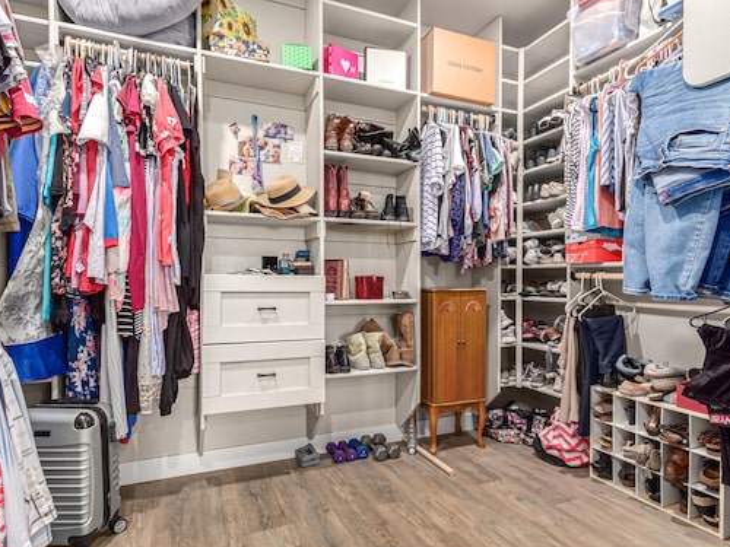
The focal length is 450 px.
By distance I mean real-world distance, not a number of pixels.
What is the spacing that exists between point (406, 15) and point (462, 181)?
45.4 inches

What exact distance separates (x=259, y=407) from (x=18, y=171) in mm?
1491

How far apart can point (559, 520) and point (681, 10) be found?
2155 millimetres

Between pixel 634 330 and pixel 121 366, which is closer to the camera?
pixel 121 366

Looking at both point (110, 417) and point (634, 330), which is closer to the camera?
point (110, 417)

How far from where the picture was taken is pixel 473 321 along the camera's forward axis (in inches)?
111

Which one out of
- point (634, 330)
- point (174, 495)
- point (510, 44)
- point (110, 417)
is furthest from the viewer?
point (510, 44)

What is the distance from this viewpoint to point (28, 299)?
182cm

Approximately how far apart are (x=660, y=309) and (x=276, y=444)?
2.29 meters

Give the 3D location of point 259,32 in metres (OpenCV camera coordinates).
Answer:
(-0.64, -1.44, 2.73)

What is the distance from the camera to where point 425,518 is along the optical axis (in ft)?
6.45

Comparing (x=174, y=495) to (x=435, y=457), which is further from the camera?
(x=435, y=457)

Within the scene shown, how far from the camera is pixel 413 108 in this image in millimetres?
2863

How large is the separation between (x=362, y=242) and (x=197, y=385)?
1327 millimetres

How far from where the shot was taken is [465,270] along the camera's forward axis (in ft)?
9.96

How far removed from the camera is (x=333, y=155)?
2.59m

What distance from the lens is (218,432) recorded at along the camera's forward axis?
8.30ft

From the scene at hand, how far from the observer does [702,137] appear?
4.22 ft

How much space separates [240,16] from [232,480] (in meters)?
2.49

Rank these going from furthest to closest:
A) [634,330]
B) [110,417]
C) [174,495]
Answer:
[634,330] → [174,495] → [110,417]

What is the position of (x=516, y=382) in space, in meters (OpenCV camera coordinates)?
(1.03, 0.75, 3.07)

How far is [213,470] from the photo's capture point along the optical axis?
249 centimetres

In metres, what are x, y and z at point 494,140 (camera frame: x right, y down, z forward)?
(0.83, -0.85, 2.94)
